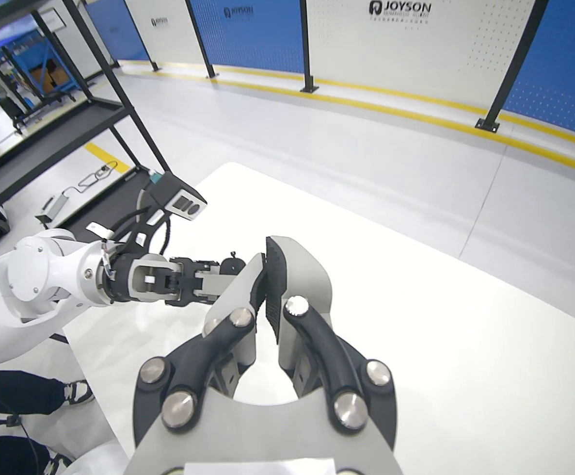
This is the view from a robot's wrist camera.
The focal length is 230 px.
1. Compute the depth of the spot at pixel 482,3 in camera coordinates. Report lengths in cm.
106.3
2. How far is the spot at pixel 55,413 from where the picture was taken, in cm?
80.8
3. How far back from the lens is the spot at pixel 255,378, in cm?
35.8
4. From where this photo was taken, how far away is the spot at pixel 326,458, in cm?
5.1
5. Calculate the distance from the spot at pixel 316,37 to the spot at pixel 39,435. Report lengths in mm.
2559
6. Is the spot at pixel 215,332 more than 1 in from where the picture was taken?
yes
